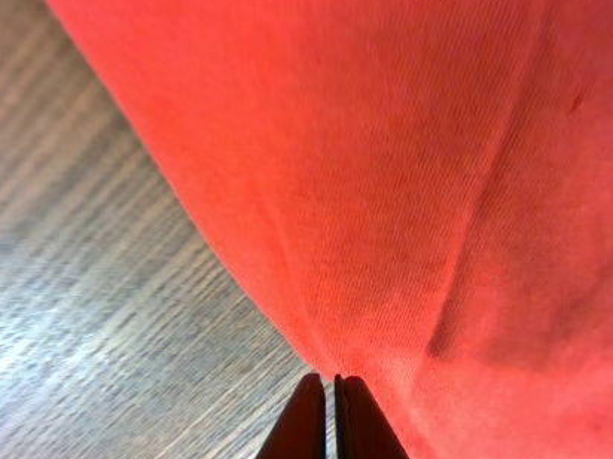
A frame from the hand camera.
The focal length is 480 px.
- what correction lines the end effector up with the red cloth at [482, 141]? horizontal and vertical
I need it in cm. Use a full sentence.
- In the plane perpendicular to the gripper's axis, the tool must move to align with the red cloth at [482, 141] by 3 centimeters to the right and 4 centimeters up.
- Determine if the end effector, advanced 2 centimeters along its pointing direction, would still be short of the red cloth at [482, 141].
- yes
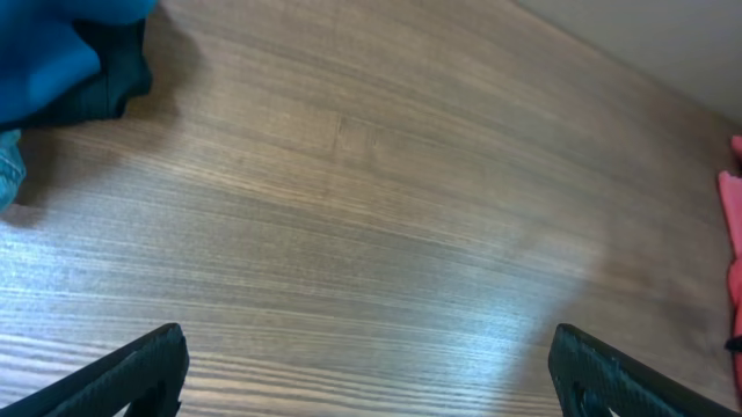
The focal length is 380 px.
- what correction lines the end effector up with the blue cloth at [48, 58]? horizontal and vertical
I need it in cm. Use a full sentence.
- In the plane perpendicular to the gripper's axis, the tool must move to align with the blue cloth at [48, 58] by 18 centimeters to the left and 6 centimeters up.
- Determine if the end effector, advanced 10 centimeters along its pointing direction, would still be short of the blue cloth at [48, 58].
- yes
